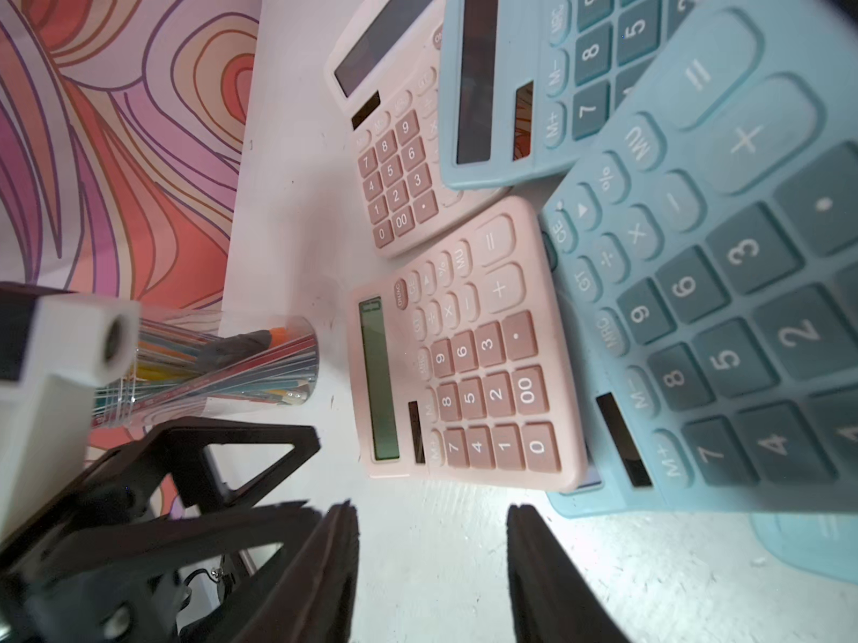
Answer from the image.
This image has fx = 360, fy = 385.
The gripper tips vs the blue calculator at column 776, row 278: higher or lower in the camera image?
lower
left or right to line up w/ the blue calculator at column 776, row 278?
right
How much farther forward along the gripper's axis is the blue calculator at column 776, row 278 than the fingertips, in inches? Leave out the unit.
0.8
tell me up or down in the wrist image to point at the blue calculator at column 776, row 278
up
